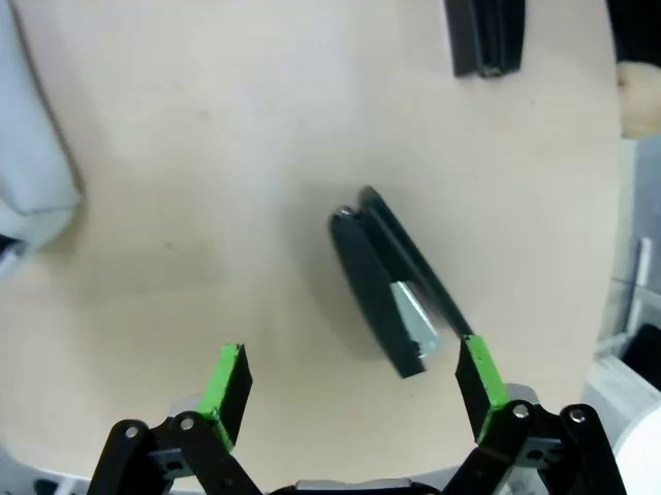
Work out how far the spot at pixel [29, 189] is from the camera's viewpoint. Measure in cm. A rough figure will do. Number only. 16
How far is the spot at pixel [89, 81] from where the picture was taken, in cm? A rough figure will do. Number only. 18
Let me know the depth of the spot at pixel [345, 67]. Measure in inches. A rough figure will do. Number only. 8
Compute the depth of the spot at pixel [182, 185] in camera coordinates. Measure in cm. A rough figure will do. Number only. 21
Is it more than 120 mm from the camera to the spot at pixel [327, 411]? yes
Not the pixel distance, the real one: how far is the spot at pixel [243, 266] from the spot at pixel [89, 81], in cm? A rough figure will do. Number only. 16
